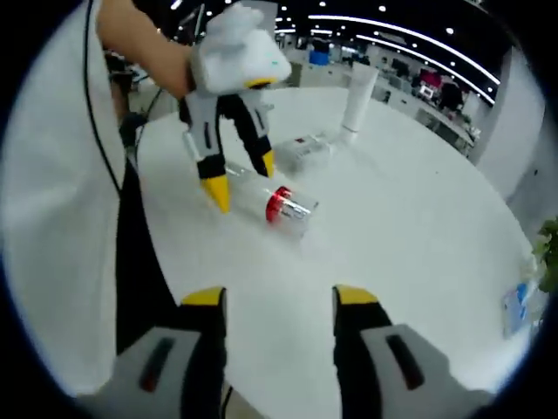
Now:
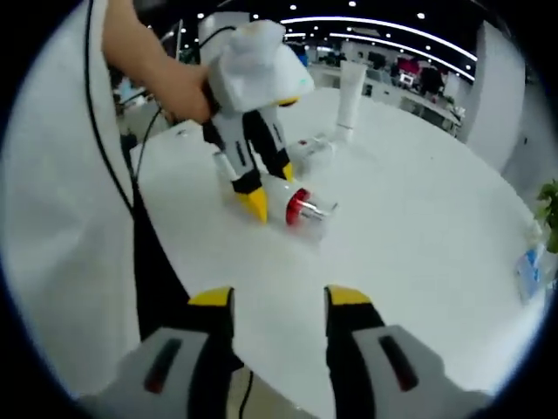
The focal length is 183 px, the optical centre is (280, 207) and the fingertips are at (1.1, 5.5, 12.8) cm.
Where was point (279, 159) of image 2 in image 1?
[259, 146]
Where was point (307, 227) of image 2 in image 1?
[287, 225]
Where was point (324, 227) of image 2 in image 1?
[305, 226]
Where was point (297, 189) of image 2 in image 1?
[280, 185]
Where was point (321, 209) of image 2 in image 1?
[302, 207]
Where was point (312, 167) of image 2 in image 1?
[306, 166]
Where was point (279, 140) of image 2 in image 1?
[261, 126]
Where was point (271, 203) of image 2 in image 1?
[249, 197]
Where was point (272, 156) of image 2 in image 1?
[252, 143]
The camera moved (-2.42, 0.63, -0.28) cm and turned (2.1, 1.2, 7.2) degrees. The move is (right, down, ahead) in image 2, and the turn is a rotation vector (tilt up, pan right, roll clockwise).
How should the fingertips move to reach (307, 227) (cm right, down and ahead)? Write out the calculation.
Match in image 1: (287, 225)
Lens distortion: small
Without the rotation = (287, 225) rotated by (-2.1, -1.2, -7.2) degrees = (286, 231)
Parallax in x = 286 − 307 = -21 px
Pixels from centre = 286 − 280 = 6 px
Depth = (focal length × move right − pixels from centre × move ahead) ÷ parallax = (183 × (-2.42) − 6 × (-0.28)) ÷ (-21) = (-442.86 − (-1.68)) ÷ (-21) = -441.18 ÷ (-21) = 21.0 cm
Right of the camera = (x − centre x) × depth ÷ focal length = (307 − 280) × 21.0 ÷ 183 = 3.1 cm
Down from the camera = (y − centre y) × depth ÷ focal length = (227 − 207) × 21.0 ÷ 183 = 2.3 cm
From the fingertips = (right, down, depth) − fingertips = (3.1, 2.3, 21.0) − (1.1, 5.5, 12.8) = (2.0, -3.2, 8.2) cm
Would the fingertips close on that exact spot? no
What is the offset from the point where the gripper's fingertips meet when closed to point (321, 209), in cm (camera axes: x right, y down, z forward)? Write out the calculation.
Match in image 1: (302, 207)
Lens distortion: small
Without the rotation = (302, 207) rotated by (-2.1, -1.2, -7.2) degrees = (298, 211)
Parallax in x = 298 − 321 = -23 px
Pixels from centre = 298 − 280 = 18 px
Depth = (focal length × move right − pixels from centre × move ahead) ÷ parallax = (183 × (-2.42) − 18 × (-0.28)) ÷ (-23) = (-442.86 − (-5.04)) ÷ (-23) = -437.82 ÷ (-23) = 19.0 cm
Right of the camera ≈ 4.4 cm
Down from the camera ≈ 0.3 cm
From the fingertips = (right, down, depth) − fingertips = (4.4, 0.3, 19.0) − (1.1, 5.5, 12.8) = (3.3, -5.2, 6.2) cm
Would the fingertips close on that exact spot? no
